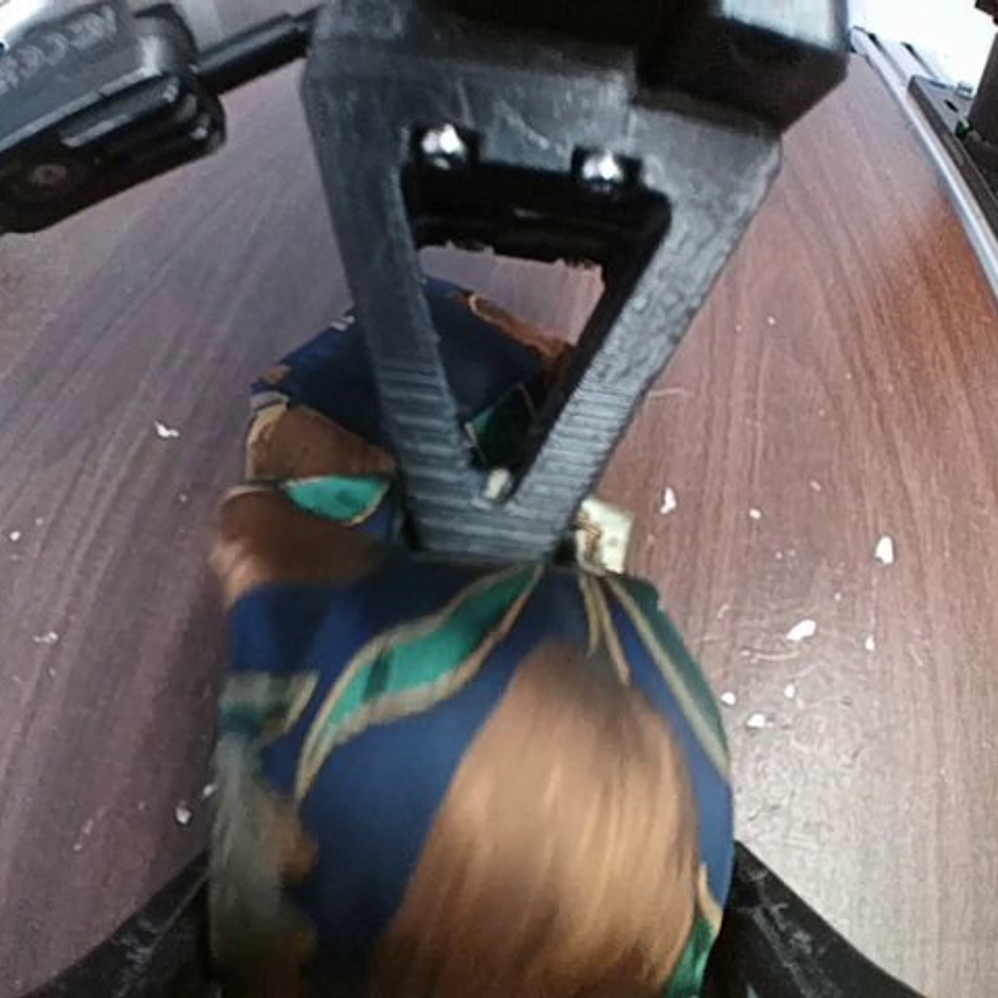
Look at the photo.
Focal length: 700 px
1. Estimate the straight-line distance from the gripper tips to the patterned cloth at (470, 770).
Around 1.6 in
